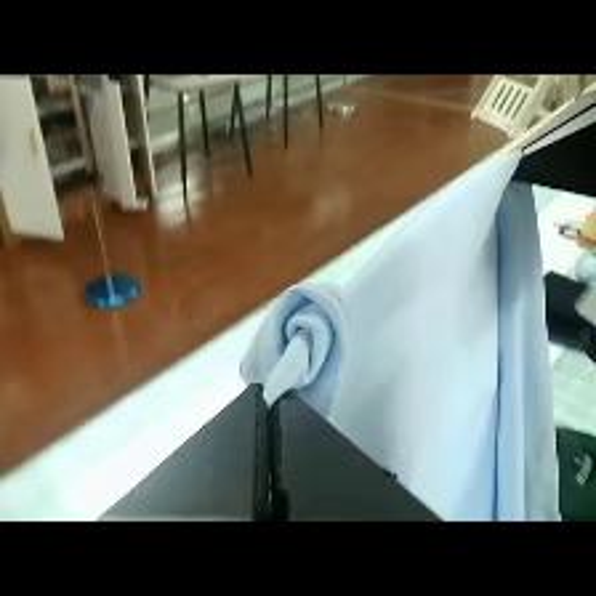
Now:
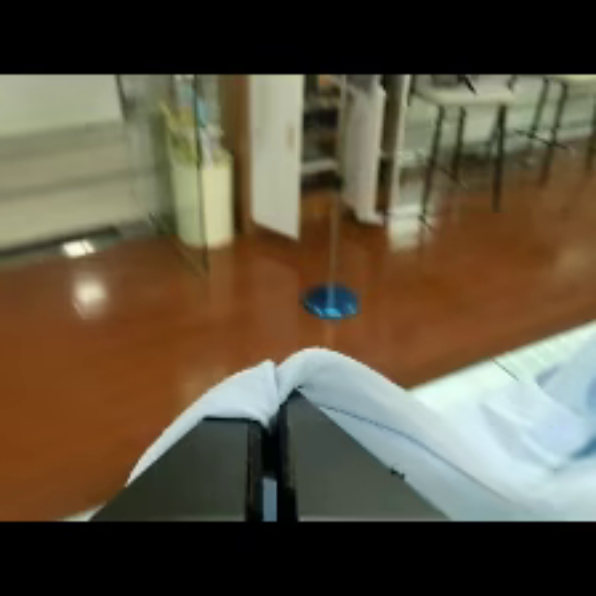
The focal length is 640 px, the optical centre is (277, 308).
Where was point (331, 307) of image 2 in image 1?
[112, 295]
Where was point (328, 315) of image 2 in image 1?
[110, 303]
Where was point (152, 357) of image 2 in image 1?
out of view
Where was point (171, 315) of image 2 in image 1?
out of view
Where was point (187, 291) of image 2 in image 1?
out of view
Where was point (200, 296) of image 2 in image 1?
out of view
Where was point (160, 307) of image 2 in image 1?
out of view
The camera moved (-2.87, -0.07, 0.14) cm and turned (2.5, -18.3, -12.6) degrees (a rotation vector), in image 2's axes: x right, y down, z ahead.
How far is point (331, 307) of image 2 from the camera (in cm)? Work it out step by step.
In image 1: (112, 295)
Lens distortion: small
With the camera's turn undone = (112, 295) rotated by (-2.5, 18.3, 12.6) degrees = (322, 310)
Disparity in x = 322 − 331 = -9 px, too small to triangulate
Estimated depth ≈ 198.5 cm
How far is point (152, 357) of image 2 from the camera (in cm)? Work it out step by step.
In image 1: out of view, so can't triangulate
Estimated depth ≈ 174.6 cm
